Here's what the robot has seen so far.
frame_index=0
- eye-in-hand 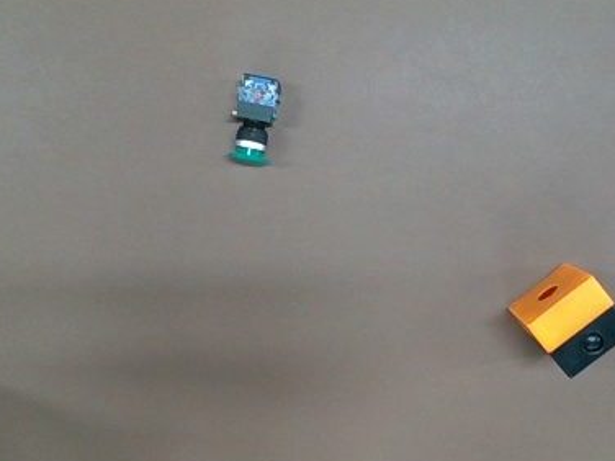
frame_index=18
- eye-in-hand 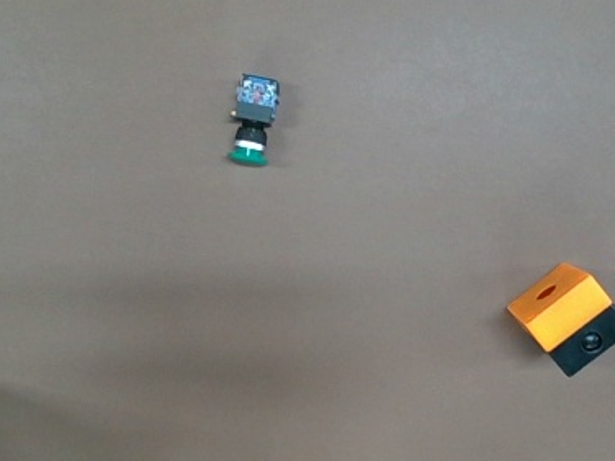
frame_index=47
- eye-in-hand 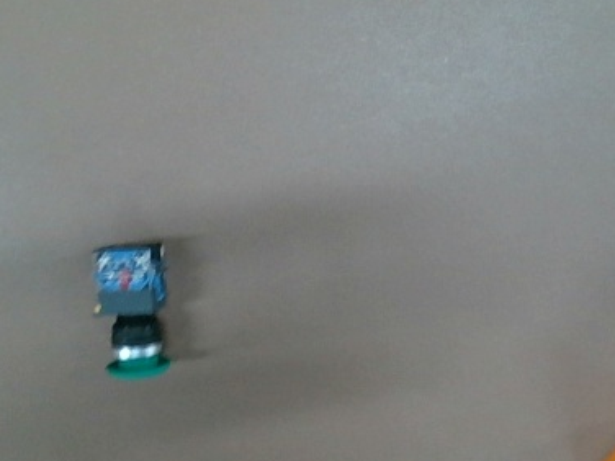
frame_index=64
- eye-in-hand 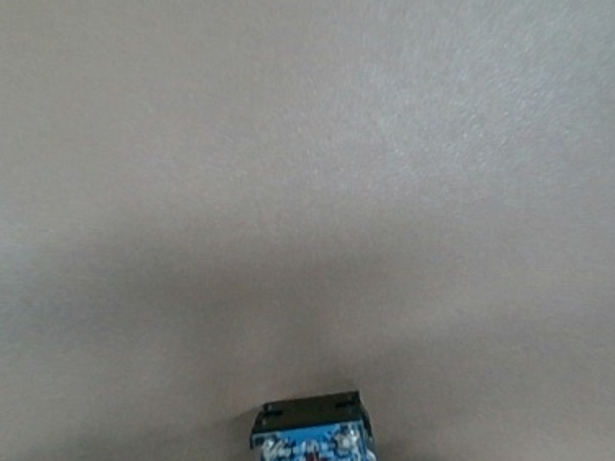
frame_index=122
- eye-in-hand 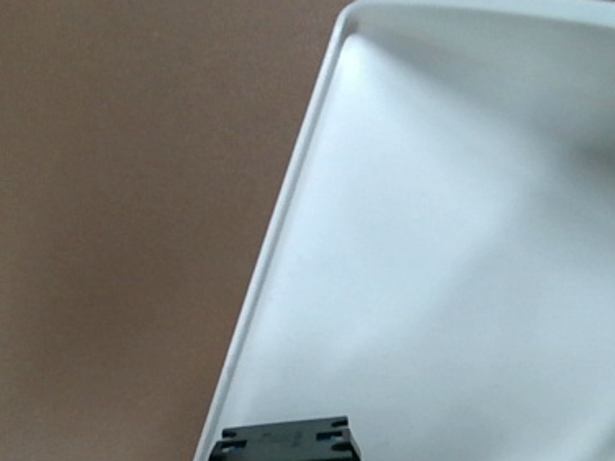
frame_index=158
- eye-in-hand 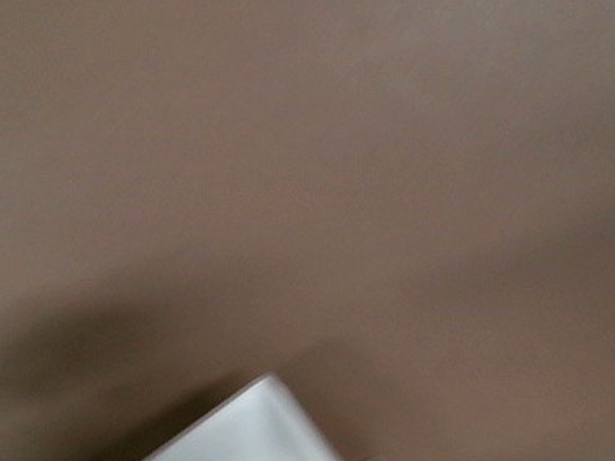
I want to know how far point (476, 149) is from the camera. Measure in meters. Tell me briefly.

About 0.44 m.

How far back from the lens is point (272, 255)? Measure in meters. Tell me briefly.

0.43 m.

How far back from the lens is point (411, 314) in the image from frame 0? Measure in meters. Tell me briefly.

Maybe 0.63 m.

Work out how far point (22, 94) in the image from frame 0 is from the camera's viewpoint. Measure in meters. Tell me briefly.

Looks like 0.63 m.

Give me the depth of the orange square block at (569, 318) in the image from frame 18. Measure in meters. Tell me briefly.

It's roughly 0.54 m from the lens.

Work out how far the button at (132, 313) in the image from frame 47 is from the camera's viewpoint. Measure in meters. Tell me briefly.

I'd estimate 0.38 m.

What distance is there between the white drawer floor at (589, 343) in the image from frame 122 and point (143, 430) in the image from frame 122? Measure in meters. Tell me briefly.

Best guess: 0.17 m.

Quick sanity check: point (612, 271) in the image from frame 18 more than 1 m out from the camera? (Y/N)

N.

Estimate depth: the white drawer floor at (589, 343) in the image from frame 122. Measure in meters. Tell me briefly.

Around 0.20 m.

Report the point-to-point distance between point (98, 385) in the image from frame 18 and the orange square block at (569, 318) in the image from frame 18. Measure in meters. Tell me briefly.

~0.47 m

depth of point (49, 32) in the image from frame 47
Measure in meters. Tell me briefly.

About 0.37 m.

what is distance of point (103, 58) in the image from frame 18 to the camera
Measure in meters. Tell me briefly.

Depth: 0.62 m.

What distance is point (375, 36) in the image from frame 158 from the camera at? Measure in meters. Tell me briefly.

Somewhere near 0.43 m.

